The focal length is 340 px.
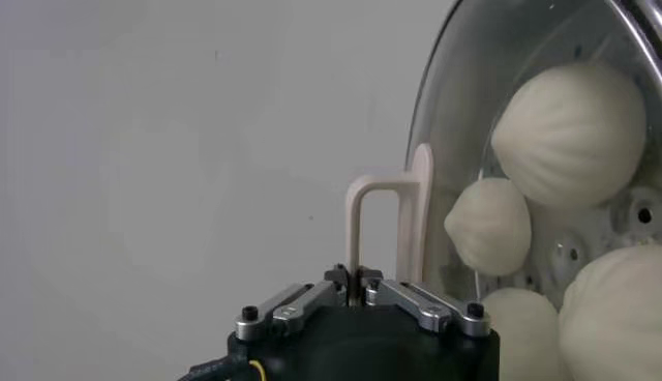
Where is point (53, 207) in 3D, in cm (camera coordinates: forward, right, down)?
(50.7, -42.4, 2.1)

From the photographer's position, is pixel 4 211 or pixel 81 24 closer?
pixel 81 24

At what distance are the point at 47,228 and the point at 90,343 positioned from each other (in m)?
0.200

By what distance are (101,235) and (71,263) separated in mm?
70

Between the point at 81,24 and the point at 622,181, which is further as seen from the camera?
the point at 81,24

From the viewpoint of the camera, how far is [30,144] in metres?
0.488

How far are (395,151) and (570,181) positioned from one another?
0.328 metres

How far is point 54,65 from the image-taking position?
465 millimetres

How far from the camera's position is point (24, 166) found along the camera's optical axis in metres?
0.495

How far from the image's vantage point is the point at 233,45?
457mm

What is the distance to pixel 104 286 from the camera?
53.2 centimetres

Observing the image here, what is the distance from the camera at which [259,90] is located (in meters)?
0.470

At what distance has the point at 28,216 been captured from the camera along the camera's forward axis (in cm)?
51.0

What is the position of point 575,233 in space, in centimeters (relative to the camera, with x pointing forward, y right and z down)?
(20.2, 14.5, 2.4)

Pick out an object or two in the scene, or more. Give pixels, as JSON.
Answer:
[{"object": "glass cover", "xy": [455, 155]}]

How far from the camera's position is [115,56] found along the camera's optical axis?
0.463m

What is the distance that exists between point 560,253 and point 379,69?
13.22 inches

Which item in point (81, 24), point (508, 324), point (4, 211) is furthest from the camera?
point (4, 211)
